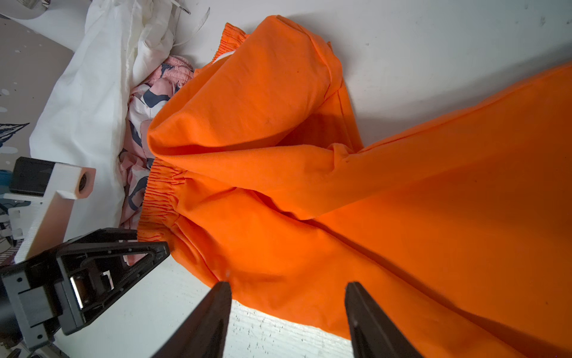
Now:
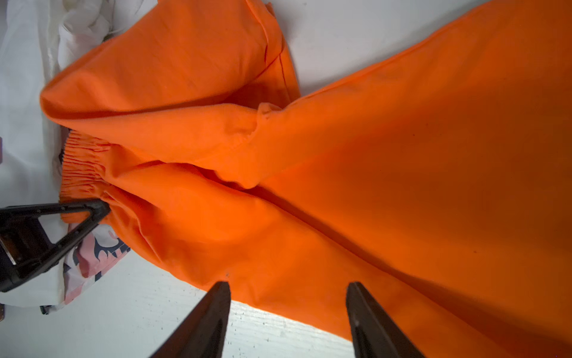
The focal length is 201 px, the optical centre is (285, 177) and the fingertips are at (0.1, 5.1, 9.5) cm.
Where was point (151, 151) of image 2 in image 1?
[234, 185]
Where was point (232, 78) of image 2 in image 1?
[300, 115]
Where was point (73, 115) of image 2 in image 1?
[170, 150]
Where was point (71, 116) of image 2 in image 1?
[168, 151]
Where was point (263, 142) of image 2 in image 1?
[338, 182]
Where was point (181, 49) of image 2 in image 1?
[260, 90]
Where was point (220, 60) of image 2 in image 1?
[291, 99]
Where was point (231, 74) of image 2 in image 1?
[299, 111]
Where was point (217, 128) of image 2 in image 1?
[298, 167]
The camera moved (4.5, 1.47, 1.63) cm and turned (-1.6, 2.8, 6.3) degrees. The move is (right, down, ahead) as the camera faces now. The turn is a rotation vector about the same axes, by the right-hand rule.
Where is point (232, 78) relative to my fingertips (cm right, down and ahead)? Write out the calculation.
Same point in image 1: (300, 115)
Lens distortion: small
Without the rotation = (300, 115) rotated by (1.6, -2.8, -6.3) degrees = (283, 108)
Disparity in x = 283 - 232 = 51 px
Pixels from centre = 283 - 285 = -2 px
Depth = (focal length * move right - pixels from centre * move ahead) / disparity = (201 * 4.5 - (-2) * 1.63) / 51 = (904.5 - (-3.26)) / 51 = 907.76 / 51 = 17.8 cm
Right of the camera ~ -4.8 cm
Down from the camera ~ -8.2 cm
From the fingertips = (right, down, depth) - fingertips = (-4.8, -8.2, 17.8) - (0.1, 5.1, 9.5) = (-4.9, -13.3, 8.3) cm
Would closing now pinch that exact spot? no
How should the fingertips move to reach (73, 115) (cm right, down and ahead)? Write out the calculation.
Same point in image 1: (170, 150)
Lens distortion: small
Without the rotation = (170, 150) rotated by (1.6, -2.8, -6.3) degrees = (153, 157)
Disparity in x = 153 - 73 = 80 px
Pixels from centre = 153 - 285 = -132 px
Depth = (focal length * move right - pixels from centre * move ahead) / disparity = (201 * 4.5 - (-132) * 1.63) / 80 = (904.5 - (-215.16)) / 80 = 1119.66 / 80 = 14.0 cm
Right of the camera ~ -14.9 cm
Down from the camera ~ -4.0 cm
From the fingertips = (right, down, depth) - fingertips = (-14.9, -4.0, 14.0) - (0.1, 5.1, 9.5) = (-15.0, -9.1, 4.5) cm
Would closing now pinch that exact spot? no
